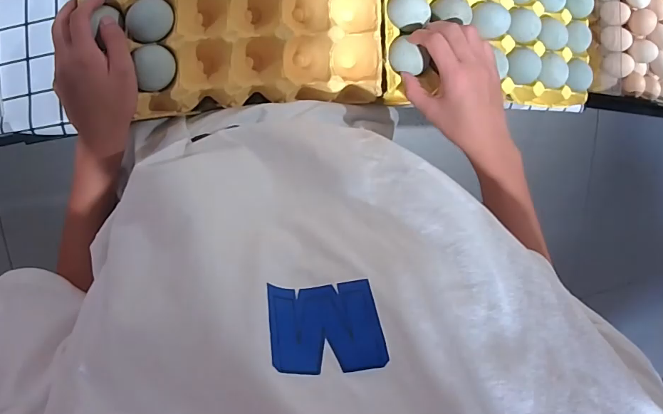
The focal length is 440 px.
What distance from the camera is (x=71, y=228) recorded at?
34.1 cm

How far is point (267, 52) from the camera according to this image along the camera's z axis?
0.41 meters

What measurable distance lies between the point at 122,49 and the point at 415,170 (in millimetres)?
256

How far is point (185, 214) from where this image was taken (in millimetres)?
223

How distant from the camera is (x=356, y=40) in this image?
0.43 m

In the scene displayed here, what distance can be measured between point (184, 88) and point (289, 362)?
28.8 centimetres

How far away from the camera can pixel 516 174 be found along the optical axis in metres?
0.38

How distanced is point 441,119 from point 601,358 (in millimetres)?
268

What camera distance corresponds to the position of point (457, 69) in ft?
1.18

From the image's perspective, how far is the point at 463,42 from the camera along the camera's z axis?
36.6 cm

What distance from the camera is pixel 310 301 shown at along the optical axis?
205mm

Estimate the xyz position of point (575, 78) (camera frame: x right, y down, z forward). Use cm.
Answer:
(30.9, -16.7, 47.6)

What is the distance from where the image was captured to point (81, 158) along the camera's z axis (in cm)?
33.9

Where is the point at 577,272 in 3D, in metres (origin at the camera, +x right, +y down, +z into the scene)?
(1.262, 0.316, 1.967)

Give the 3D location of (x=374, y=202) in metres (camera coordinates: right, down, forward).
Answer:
(0.027, -0.003, 0.274)

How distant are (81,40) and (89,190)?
13.0 centimetres
